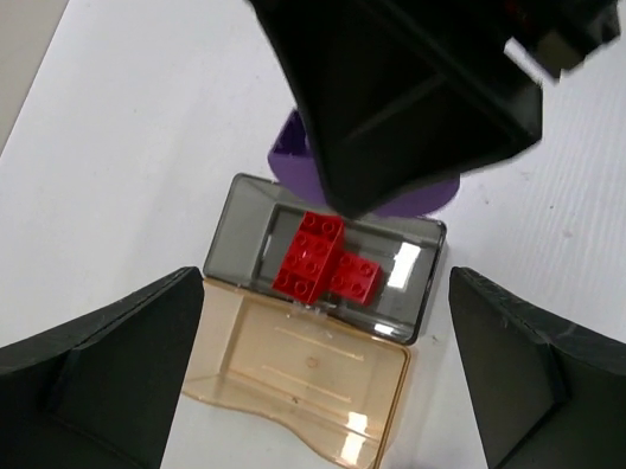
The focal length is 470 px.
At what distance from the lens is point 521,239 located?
1.065 ft

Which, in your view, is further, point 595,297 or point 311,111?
point 595,297

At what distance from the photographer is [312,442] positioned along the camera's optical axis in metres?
0.30

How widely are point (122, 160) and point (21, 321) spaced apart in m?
0.19

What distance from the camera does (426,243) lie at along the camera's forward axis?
34.6 centimetres

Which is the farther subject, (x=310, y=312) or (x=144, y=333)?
(x=310, y=312)

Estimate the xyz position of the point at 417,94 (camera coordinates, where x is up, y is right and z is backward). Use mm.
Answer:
(31, 23, -100)

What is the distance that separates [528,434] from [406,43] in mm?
78

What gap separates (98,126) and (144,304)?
43.9cm

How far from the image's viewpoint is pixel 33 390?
0.240 feet

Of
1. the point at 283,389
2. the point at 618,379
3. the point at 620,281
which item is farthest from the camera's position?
the point at 283,389

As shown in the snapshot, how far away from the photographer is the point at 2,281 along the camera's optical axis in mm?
494

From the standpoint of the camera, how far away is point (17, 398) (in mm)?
70

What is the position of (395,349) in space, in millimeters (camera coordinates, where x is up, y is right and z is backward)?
(-85, 61, -341)

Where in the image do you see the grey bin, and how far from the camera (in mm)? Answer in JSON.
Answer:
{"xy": [248, 238], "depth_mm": 374}

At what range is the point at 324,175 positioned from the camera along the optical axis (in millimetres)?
136

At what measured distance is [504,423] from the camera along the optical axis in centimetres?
10.1

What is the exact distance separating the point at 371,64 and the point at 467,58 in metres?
0.02
